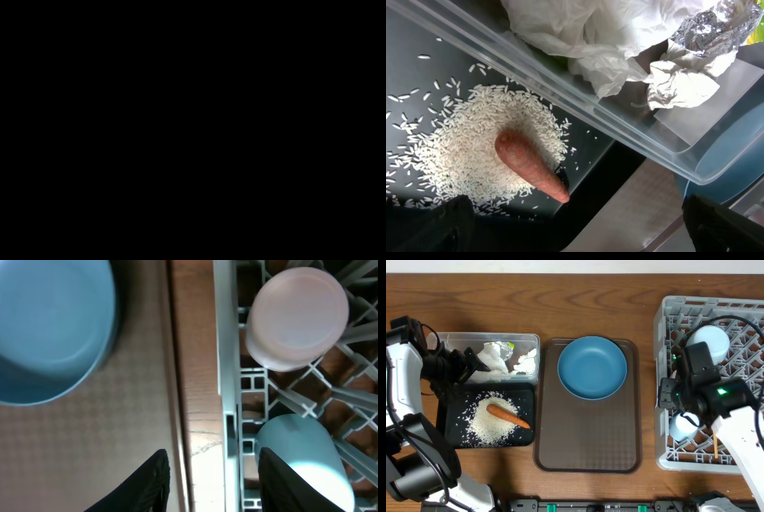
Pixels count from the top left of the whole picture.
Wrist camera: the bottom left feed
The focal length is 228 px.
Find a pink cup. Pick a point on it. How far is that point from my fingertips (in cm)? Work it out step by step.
Where the fingertips would meet: pixel (207, 468), depth ≈ 9.5 cm
Pink cup: pixel (299, 320), depth ≈ 13.9 cm
Ahead = object depth - fingertip depth = 13.9 - 9.5 = 4.4 cm
Right of the fingertips ≈ 5.6 cm
Down from the fingertips ≈ -7.5 cm
Total distance = √(ahead² + right² + down²) = √(4.4² + 5.6² + (-7.5)²) = 10.3 cm
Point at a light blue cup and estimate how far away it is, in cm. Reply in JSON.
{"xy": [305, 456], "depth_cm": 16.3}
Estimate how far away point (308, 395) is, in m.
0.24
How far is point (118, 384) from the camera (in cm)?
26.0
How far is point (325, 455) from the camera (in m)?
0.17
